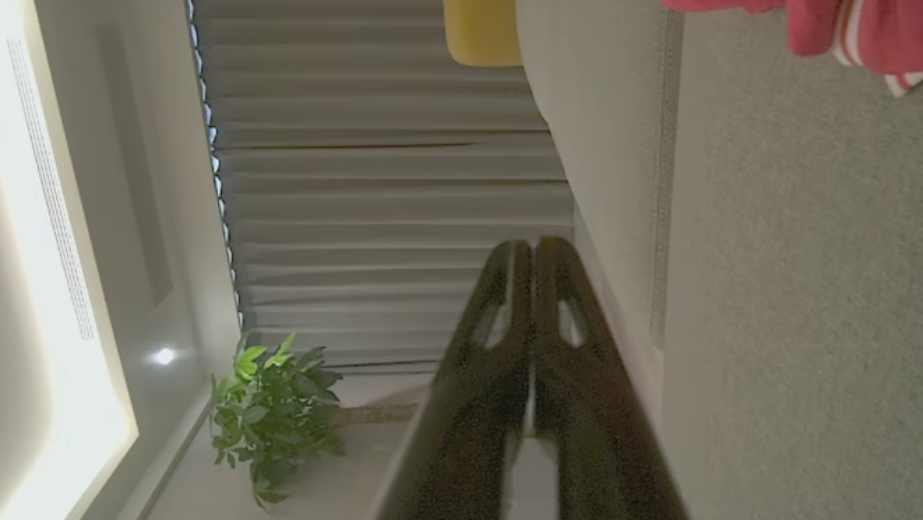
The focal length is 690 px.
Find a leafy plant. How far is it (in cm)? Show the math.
Location: (274, 399)
Endpoints: (236, 362), (311, 459)
Size in the image = sqrt((311 - 236)**2 + (459 - 362)**2) = 123 px
Actual size ~ 62.4 cm
Distance = focal length * actual size / size in the image = 690 * 62.4 / 123 = 350.0 cm
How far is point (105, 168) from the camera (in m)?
3.38
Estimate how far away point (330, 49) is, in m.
3.73
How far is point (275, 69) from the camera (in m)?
3.75
